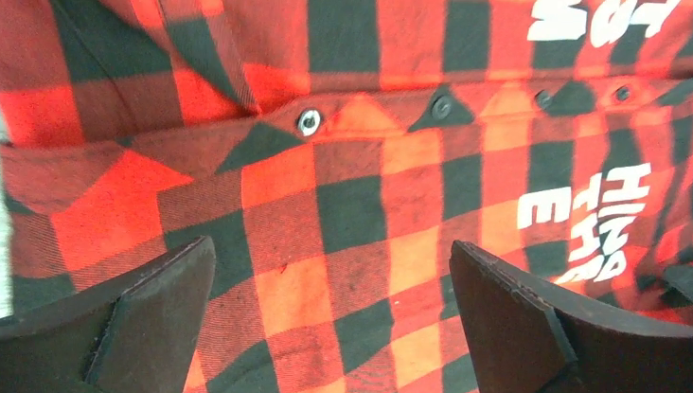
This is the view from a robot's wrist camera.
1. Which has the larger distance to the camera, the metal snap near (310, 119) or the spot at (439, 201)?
spot at (439, 201)
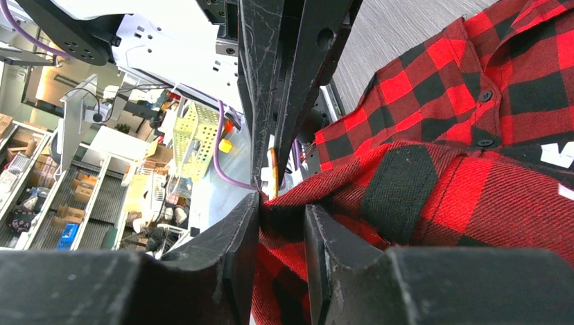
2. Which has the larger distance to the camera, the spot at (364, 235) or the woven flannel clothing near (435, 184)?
spot at (364, 235)
